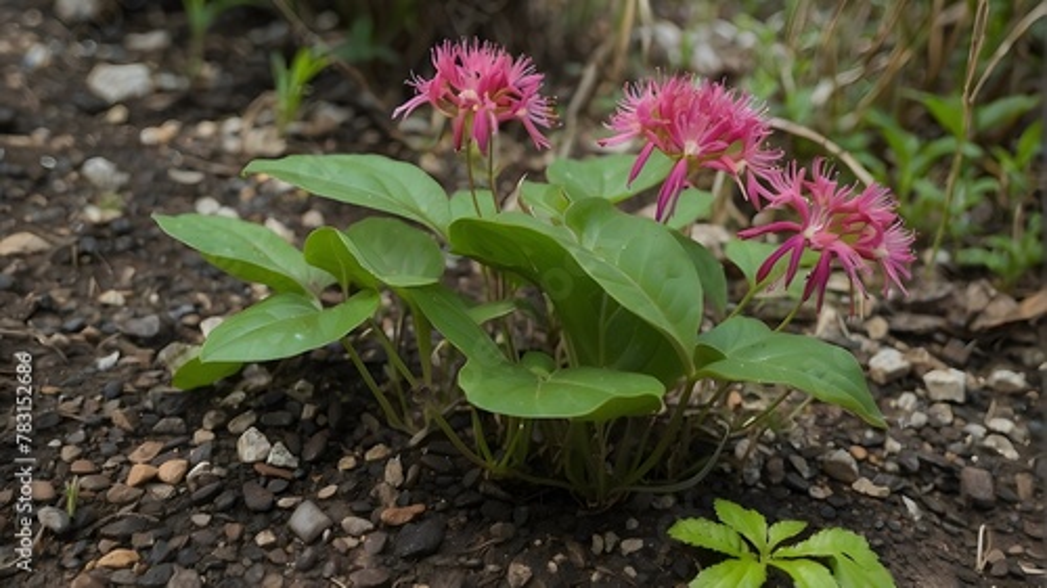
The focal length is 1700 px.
more remote of the rock at (120,82) and the broad green leaf at (568,294) ... The rock.
the surface at (1,88) or the green plant at (551,287) nearer camera ... The green plant at (551,287).
the surface at (350,438) or the surface at (59,51) nearer camera ... The surface at (350,438).
distance between the heart-shaped leaf at (365,185) and the surface at (1,88) ... 420 mm.
the heart-shaped leaf at (365,185) camera depth ... 792 mm.
estimated depth of the small green seedling ... 772 mm.
